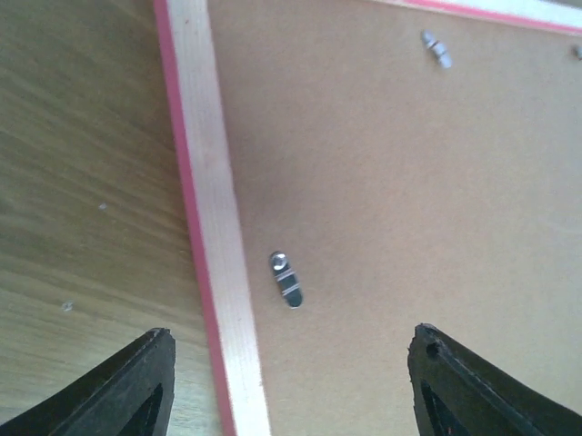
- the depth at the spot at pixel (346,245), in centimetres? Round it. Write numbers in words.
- Eighteen centimetres
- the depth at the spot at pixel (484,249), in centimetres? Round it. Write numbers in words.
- Twenty-three centimetres
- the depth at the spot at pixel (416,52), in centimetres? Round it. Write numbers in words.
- Twenty centimetres
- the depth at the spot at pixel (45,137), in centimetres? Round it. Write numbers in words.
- Twelve centimetres
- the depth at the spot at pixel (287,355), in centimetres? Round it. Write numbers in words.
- Sixteen centimetres
